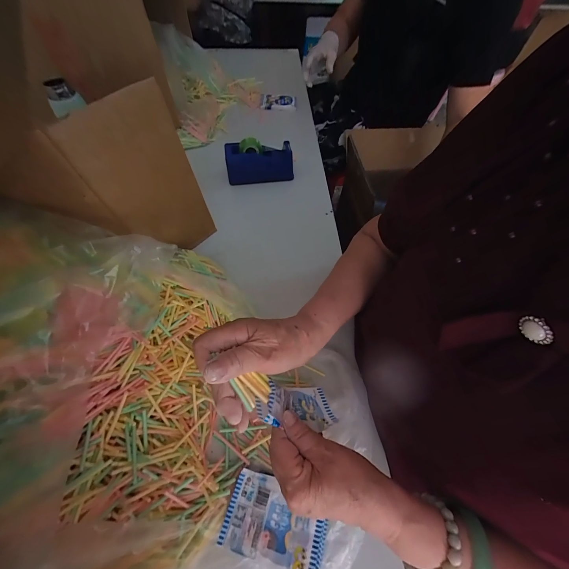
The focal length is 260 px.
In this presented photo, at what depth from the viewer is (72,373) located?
299mm

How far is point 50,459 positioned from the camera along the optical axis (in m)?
0.263

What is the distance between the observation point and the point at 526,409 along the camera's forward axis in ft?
0.577

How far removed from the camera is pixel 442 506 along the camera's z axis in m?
0.229

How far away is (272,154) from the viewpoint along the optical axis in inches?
22.22

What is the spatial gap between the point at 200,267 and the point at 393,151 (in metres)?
0.720

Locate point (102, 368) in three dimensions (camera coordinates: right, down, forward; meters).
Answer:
(-0.224, 0.103, 0.321)

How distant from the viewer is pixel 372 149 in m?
0.801

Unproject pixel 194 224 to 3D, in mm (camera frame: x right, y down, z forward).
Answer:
(-151, -101, 435)

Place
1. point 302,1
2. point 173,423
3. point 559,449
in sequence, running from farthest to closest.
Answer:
point 302,1 > point 173,423 > point 559,449

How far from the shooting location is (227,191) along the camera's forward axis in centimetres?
61.0

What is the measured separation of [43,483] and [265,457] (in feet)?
0.742

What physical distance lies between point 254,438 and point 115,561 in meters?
0.164

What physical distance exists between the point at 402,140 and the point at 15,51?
0.878 meters

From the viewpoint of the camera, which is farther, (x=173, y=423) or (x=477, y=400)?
(x=173, y=423)

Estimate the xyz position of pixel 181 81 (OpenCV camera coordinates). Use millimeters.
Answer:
(-289, -574, 733)

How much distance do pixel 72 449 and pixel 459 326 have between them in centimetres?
39.6

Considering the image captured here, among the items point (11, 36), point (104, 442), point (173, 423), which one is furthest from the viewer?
point (173, 423)

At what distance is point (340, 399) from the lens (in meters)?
0.353

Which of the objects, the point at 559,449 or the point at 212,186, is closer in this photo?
the point at 559,449

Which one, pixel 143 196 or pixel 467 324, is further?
pixel 143 196

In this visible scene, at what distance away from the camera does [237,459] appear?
33.3 centimetres

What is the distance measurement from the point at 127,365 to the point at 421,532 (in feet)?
1.141
